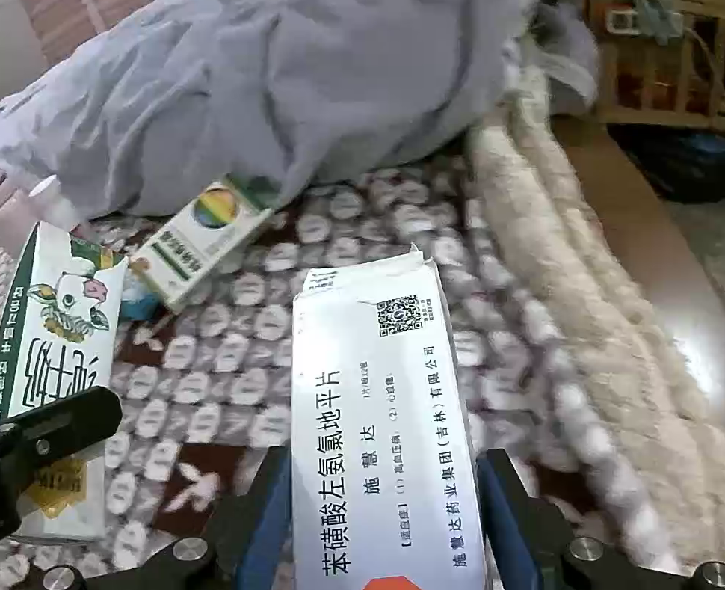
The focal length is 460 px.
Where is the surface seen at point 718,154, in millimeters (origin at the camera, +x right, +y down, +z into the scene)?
(828, -360, 814)

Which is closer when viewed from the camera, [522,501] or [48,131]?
[522,501]

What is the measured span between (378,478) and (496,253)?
0.185 metres

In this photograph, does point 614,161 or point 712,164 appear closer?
point 614,161

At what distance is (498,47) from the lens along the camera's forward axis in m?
0.260

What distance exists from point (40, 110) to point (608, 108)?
105.7 cm

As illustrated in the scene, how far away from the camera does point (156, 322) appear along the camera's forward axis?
33.8 centimetres

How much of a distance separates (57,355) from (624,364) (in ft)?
0.737

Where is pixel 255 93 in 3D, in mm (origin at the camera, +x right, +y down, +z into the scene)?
(-85, -161, 335)

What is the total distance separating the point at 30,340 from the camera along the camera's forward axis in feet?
0.436

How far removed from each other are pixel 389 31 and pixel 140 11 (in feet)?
1.464

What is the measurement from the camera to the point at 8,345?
0.417 ft

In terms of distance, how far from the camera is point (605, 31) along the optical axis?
707 mm

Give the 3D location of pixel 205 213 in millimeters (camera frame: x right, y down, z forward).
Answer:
(-118, -63, 329)

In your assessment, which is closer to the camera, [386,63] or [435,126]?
[386,63]

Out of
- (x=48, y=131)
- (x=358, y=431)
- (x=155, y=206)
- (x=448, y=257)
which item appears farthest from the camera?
(x=48, y=131)

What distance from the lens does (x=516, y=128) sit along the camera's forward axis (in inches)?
11.02

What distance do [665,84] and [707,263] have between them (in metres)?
0.408

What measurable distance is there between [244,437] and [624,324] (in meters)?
0.199

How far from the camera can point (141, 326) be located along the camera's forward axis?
1.117ft

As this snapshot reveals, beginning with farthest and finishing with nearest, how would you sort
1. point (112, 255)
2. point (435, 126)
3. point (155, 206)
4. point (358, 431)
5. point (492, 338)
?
point (155, 206), point (435, 126), point (492, 338), point (112, 255), point (358, 431)

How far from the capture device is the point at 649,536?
0.394 feet

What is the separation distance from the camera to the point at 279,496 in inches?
3.85
